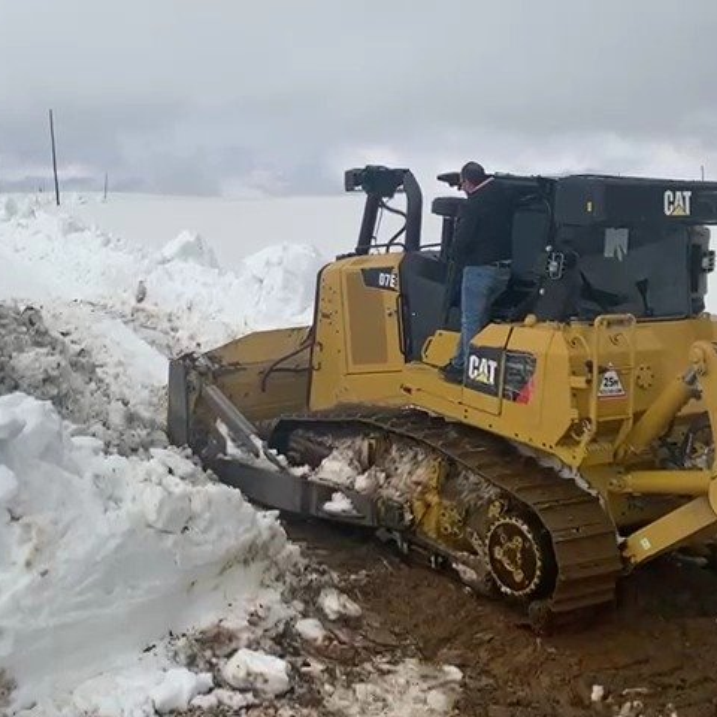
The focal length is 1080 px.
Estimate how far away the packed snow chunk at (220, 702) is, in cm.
471.9
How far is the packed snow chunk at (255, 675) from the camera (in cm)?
487.9
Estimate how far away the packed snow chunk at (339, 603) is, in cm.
572.1
